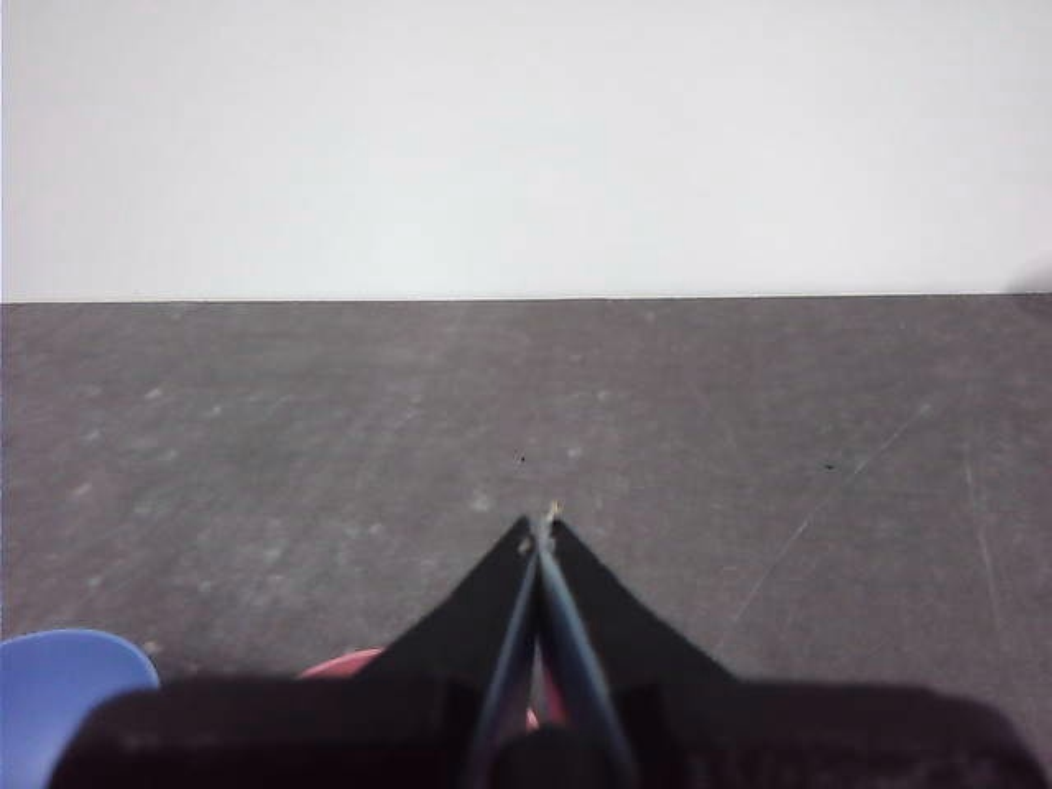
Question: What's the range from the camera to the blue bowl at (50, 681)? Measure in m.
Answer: 0.369 metres

